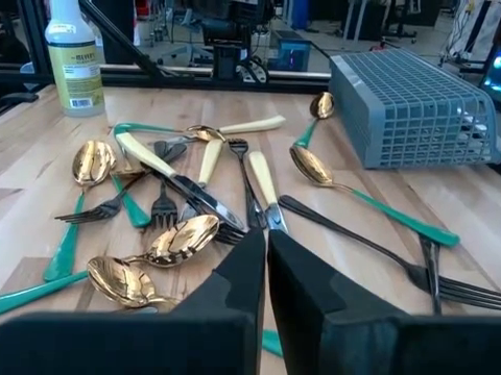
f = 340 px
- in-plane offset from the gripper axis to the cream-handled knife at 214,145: 4 cm to the left and 5 cm down
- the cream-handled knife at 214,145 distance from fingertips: 36 cm
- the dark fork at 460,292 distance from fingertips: 25 cm
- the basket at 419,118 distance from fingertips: 37 cm
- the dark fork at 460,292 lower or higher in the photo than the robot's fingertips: lower
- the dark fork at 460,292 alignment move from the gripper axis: 17 cm to the right and 12 cm down
